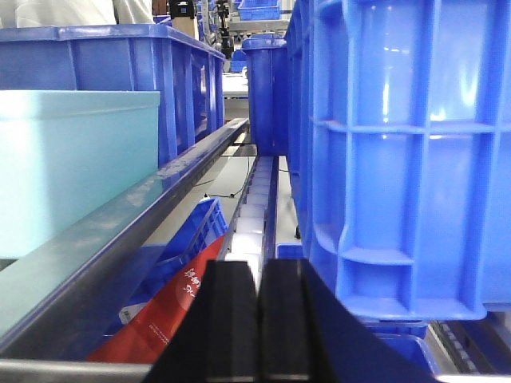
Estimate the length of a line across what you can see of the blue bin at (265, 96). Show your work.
True size ≈ 17.6 cm
Opposite edges: (263, 35), (268, 155)
Apparent size = √((268 - 263)² + (155 - 35)²) = 120 px
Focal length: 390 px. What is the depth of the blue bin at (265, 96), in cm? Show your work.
Distance = focal length × true size / apparent size = 390 × 17.6 / 120 = 57.2 cm
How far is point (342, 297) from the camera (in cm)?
20.1
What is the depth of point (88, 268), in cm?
22.4
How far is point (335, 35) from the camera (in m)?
0.186
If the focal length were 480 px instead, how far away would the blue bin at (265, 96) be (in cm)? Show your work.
Distance = focal length × true size / apparent size = 480 × 17.6 / 120 = 70.4 cm
